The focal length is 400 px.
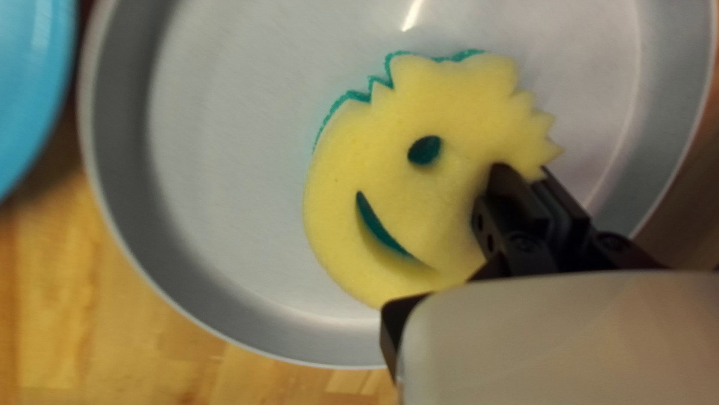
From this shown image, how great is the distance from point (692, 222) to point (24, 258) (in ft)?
1.194

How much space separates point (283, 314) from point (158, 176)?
3.87 inches

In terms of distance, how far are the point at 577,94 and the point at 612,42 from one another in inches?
0.95

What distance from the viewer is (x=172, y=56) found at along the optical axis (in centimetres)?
14.9

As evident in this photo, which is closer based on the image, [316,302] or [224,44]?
[224,44]

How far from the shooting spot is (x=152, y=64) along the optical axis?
0.148 m

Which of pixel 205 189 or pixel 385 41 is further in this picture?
pixel 205 189

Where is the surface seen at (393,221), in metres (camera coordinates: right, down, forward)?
(0.014, 0.008, 0.151)

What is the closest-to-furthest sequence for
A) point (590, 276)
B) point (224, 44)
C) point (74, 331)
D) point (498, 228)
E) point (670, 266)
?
point (590, 276)
point (498, 228)
point (224, 44)
point (74, 331)
point (670, 266)

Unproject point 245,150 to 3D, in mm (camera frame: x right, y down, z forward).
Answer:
(-48, -21, 172)

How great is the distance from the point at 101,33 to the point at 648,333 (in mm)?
159

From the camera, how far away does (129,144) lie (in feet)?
0.512

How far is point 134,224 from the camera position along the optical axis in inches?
6.47

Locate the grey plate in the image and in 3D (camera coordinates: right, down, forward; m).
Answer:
(224, 135), at (-0.055, -0.027, 0.167)

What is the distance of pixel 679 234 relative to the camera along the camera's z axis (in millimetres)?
245

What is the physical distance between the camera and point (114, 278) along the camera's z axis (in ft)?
0.652

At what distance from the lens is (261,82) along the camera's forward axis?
0.521 ft

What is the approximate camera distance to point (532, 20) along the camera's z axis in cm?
16.2
